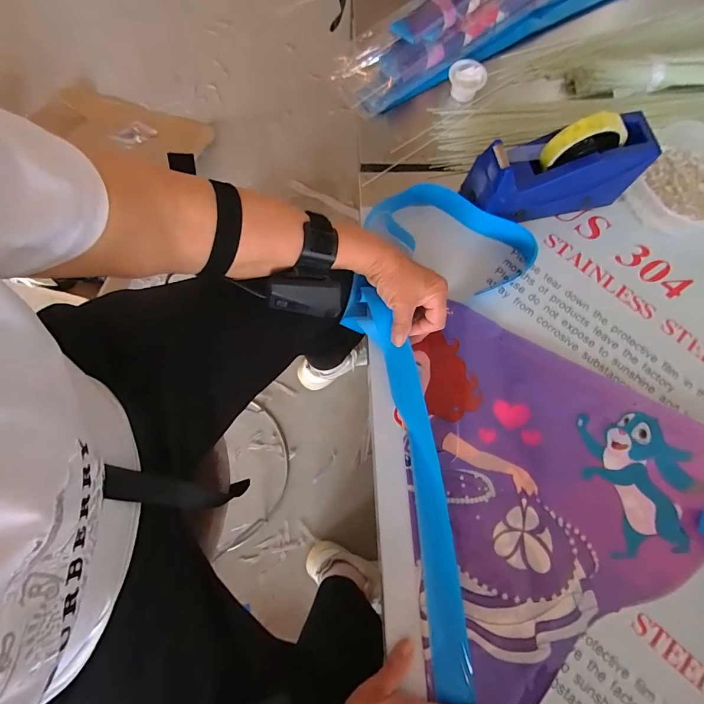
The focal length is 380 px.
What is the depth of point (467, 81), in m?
0.535
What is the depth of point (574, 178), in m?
0.432
